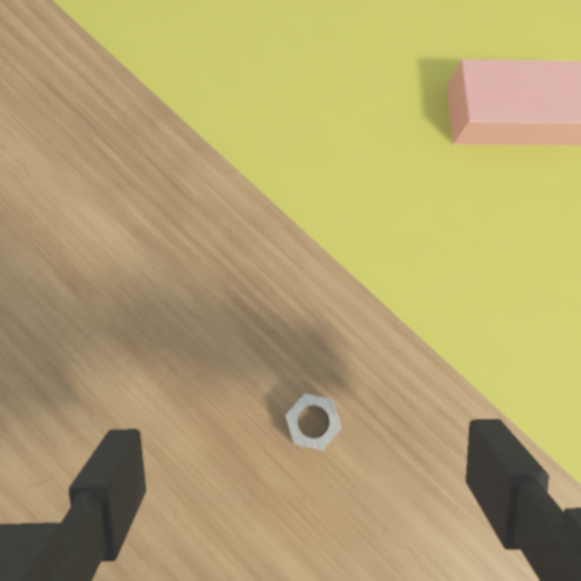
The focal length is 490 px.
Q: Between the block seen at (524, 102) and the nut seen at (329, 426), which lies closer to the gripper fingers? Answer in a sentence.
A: The nut, it's closer.
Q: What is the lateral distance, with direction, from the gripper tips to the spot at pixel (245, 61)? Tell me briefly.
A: Close to 2.6 cm left.
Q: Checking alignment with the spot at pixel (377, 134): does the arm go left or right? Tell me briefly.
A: Easy: right.
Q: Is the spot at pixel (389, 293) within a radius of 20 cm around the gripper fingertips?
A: Yes
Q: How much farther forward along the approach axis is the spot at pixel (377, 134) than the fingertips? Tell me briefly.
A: Roughly 11.0 cm ahead of the tips.
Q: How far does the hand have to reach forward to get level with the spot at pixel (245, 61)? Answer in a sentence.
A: The spot at pixel (245, 61) is 12.6 cm ahead.
